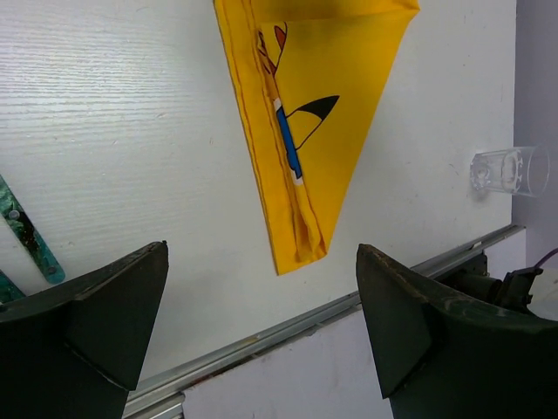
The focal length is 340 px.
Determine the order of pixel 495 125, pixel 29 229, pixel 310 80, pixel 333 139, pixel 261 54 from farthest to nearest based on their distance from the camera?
pixel 495 125 > pixel 333 139 > pixel 310 80 > pixel 261 54 > pixel 29 229

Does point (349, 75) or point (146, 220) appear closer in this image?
point (146, 220)

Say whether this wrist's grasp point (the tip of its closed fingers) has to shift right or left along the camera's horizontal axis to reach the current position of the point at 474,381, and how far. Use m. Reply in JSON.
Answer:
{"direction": "right", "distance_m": 0.042}

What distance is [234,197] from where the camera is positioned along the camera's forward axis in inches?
13.11

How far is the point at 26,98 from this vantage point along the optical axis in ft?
0.771

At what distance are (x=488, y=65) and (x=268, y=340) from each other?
0.587 meters

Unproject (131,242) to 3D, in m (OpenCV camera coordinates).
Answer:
(-0.117, 0.024, 0.284)

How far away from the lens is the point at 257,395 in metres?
0.368

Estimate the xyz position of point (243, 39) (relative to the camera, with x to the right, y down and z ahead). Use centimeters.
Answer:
(-2.7, -16.3, 32.0)

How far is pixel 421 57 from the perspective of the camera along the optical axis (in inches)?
18.80

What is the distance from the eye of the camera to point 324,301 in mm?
416

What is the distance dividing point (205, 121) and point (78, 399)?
0.259 metres

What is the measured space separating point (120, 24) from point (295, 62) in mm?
167

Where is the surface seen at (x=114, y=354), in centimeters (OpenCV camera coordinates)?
(-4.8, 4.3, 10.2)

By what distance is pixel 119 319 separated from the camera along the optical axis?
105 mm

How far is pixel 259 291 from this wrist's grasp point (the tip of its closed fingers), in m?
0.222

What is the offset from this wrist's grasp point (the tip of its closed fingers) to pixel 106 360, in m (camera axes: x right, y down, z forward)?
(-0.042, 0.026, -0.052)

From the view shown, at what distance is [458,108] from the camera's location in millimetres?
543

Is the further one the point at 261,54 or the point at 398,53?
the point at 398,53

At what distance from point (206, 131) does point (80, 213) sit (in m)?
0.125

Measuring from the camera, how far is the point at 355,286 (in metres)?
0.445

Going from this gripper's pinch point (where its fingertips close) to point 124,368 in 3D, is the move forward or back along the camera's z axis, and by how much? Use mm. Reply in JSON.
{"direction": "back", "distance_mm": 41}

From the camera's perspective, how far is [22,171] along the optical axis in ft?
0.780

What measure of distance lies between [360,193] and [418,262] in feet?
0.567

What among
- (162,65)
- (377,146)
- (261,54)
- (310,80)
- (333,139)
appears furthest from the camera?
(377,146)

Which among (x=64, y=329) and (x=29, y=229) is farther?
(x=29, y=229)

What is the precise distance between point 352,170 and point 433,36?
255mm
